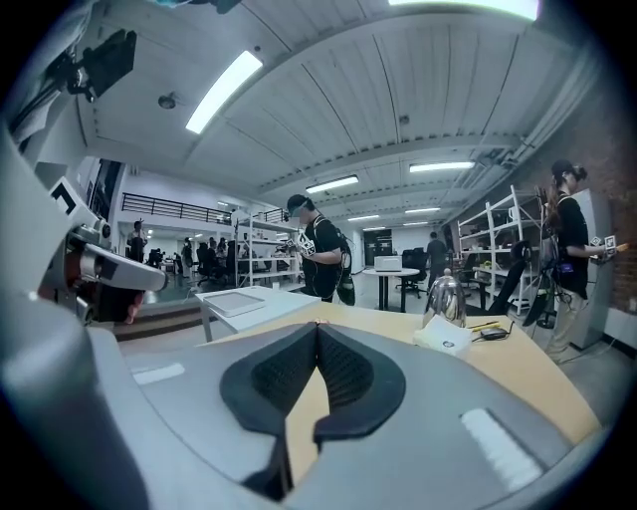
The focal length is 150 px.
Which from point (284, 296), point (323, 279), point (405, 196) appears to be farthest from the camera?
point (405, 196)

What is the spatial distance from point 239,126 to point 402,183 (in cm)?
381.1

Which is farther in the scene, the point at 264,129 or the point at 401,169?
the point at 401,169

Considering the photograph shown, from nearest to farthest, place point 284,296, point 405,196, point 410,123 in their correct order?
point 284,296 → point 410,123 → point 405,196

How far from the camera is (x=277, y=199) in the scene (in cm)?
439.6

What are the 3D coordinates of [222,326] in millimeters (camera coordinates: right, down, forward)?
(-1533, 1207, 1991)

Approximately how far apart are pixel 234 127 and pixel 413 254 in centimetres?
453.9

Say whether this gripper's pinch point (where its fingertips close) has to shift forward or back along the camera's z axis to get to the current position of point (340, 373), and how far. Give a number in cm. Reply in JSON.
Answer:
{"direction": "back", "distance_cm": 3.4}

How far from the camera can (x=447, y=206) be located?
4051 mm

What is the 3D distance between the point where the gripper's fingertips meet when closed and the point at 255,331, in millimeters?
566

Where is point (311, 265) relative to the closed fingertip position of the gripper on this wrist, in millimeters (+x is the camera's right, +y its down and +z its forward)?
(-63, 77, 1153)

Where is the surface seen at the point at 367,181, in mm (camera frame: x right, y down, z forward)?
(1215, -1714, 3494)

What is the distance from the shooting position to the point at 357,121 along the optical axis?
1676mm

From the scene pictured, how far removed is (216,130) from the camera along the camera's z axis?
1387mm

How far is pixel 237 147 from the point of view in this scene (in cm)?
209.0

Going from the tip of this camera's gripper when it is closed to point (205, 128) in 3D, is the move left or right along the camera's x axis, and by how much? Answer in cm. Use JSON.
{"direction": "left", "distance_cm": 149.1}

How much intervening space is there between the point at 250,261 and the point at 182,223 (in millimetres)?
6454

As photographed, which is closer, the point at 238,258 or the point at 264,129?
the point at 264,129

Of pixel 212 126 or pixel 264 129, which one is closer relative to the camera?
pixel 212 126

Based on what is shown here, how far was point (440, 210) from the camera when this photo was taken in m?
4.237

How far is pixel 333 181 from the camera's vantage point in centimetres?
283.6

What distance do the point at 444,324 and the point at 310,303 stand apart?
27.74 inches

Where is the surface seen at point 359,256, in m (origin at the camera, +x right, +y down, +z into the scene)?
(1.597, 0.255, 5.814)

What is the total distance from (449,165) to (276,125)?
2.829 metres

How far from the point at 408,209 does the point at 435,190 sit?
55.72 inches

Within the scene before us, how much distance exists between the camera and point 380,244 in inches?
216.38

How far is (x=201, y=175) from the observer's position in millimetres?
2533
